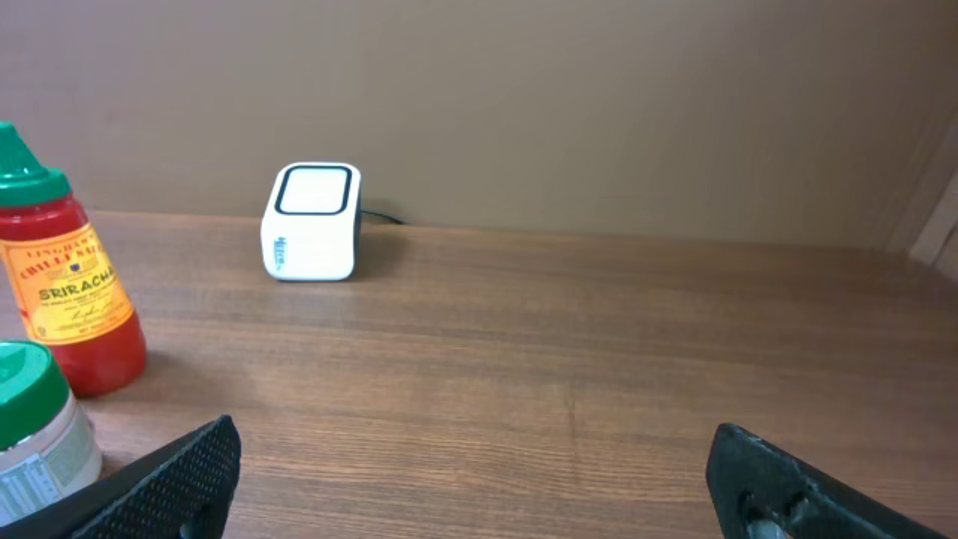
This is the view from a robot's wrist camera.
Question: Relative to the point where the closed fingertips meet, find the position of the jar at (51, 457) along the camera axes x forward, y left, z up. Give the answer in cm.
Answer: (15.0, 21.5, -6.2)

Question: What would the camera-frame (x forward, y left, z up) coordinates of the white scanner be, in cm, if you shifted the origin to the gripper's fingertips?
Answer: (38.5, 16.2, 8.4)

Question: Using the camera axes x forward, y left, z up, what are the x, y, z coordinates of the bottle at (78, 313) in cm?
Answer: (31.0, 25.5, -3.0)

